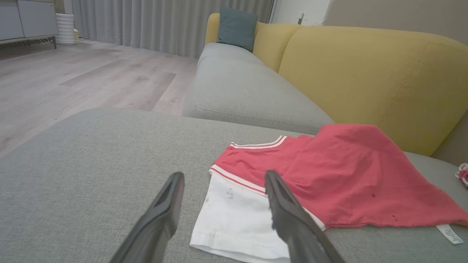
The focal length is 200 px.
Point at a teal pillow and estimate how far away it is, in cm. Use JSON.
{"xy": [237, 21], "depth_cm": 242.7}
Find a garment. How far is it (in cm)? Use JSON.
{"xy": [354, 181], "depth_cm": 30.3}
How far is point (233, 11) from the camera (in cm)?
242.4
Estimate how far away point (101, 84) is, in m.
1.604
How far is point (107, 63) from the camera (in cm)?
214.5
